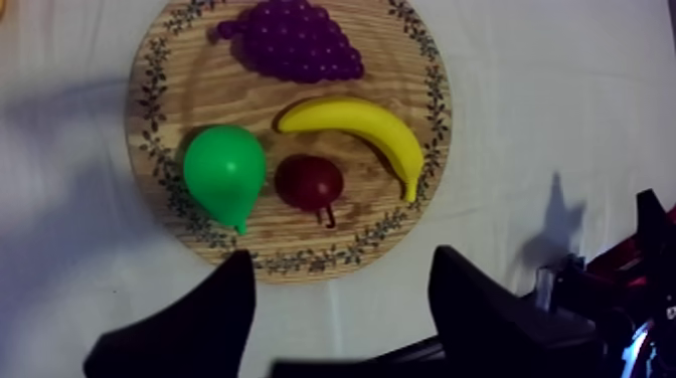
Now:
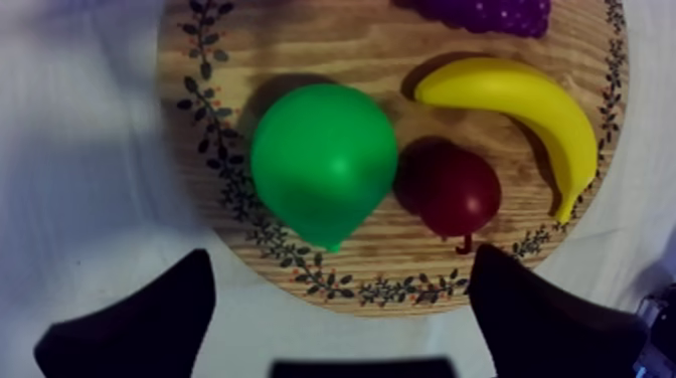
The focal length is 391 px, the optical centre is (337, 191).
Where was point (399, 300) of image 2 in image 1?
[296, 269]
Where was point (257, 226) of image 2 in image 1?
[192, 220]
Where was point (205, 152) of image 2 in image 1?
[157, 175]
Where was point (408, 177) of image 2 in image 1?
[282, 179]
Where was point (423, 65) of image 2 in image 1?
[283, 110]
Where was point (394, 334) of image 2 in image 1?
[301, 302]
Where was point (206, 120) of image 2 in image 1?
[156, 155]
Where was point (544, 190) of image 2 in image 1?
[392, 181]
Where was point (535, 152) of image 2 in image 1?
[377, 156]
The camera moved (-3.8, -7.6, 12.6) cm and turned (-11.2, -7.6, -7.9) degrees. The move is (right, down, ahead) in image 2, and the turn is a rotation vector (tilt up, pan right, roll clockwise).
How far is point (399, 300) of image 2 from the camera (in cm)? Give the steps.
Same point in image 1: (296, 269)
Lens distortion: small
Corrected for the turn = (296, 269) rotated by (11.2, 7.6, 7.9) degrees = (343, 189)
Parallax in y = 189 - 300 = -111 px
Pixels from centre = 189 - 191 = -2 px
Depth = (focal length * move down - pixels from centre * move ahead) / parallax = (391 * (-7.6) - (-2) * 12.6) / (-111) = (-2971.6 - (-25.2)) / (-111) = -2946.4 / (-111) = 26.5 cm
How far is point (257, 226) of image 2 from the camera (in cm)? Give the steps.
Same point in image 1: (192, 220)
Lens distortion: too large to triangulate
Depth by eye ≈ 22.4 cm
